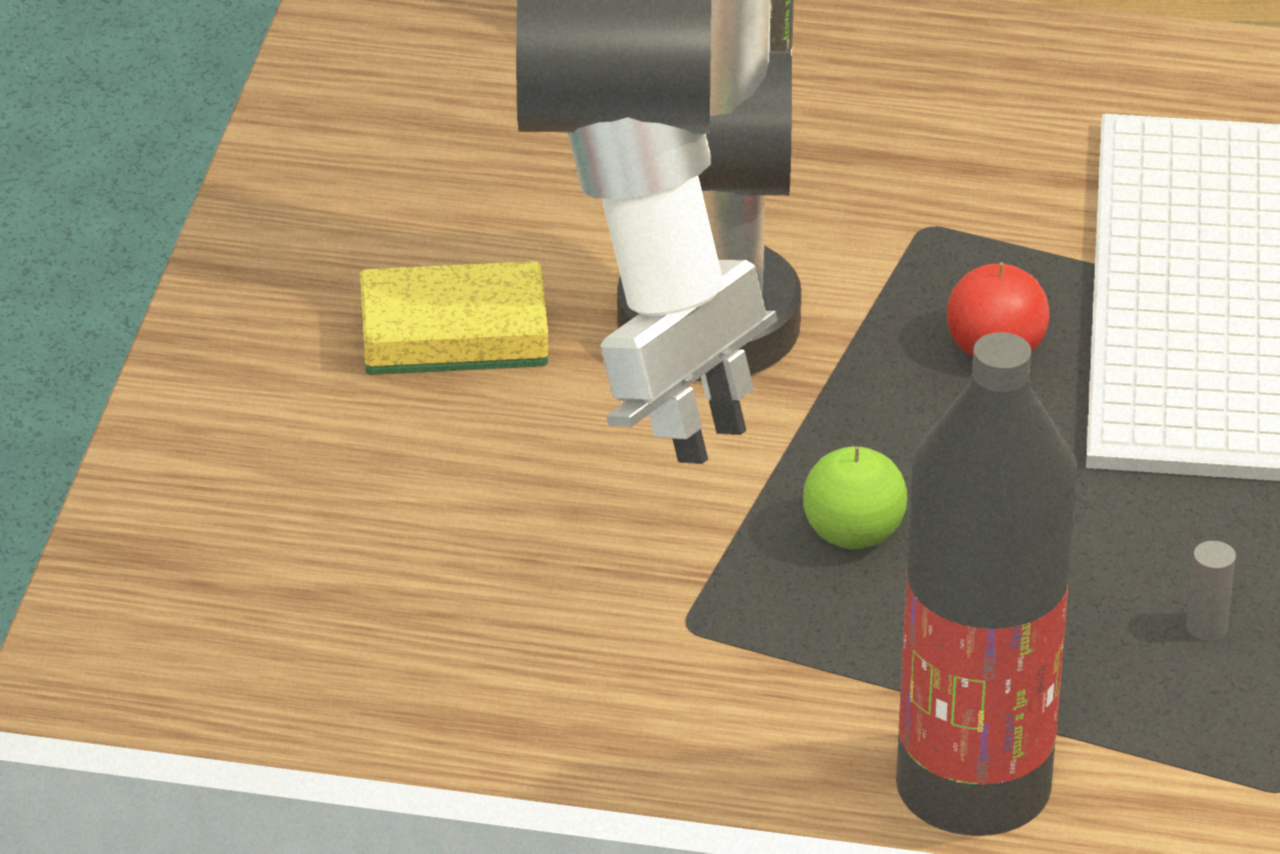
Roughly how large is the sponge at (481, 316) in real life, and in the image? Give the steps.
Physical size ≈ 11.4 cm
Opposite edges: (363, 322), (545, 313)
Apparent size = √((545 − 363)² + (322 − 313)²) = 182 px
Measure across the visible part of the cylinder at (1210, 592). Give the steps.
Physical size ≈ 6.0 cm
Opposite edges: (1205, 639), (1216, 541)
Apparent size = √((1216 − 1205)² + (639 − 541)²) = 99 px
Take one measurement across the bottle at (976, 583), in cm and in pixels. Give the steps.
Physical size ≈ 8.7 cm
Opposite edges: (906, 580), (1067, 588)
Apparent size = √((1067 − 906)² + (588 − 580)²) = 161 px
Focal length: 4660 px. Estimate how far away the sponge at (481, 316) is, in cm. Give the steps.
Distance = focal length × physical size / apparent size = 4660 × 11.4 / 182 = 291.9 cm
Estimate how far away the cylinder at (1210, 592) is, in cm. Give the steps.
Distance = focal length × physical size / apparent size = 4660 × 6.0 / 99 = 282.4 cm
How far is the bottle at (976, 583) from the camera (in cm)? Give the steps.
Distance = focal length × physical size / apparent size = 4660 × 8.7 / 161 = 251.8 cm
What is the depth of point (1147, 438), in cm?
283.8
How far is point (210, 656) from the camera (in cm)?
271.0
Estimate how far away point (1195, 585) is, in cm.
270.2
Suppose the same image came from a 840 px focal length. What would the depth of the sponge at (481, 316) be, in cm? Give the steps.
Distance = focal length × physical size / apparent size = 840 × 11.4 / 182 = 52.6 cm
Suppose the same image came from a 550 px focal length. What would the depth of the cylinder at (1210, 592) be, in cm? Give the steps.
Distance = focal length × physical size / apparent size = 550 × 6.0 / 99 = 33.3 cm
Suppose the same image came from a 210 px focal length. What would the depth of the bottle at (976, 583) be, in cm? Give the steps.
Distance = focal length × physical size / apparent size = 210 × 8.7 / 161 = 11.3 cm
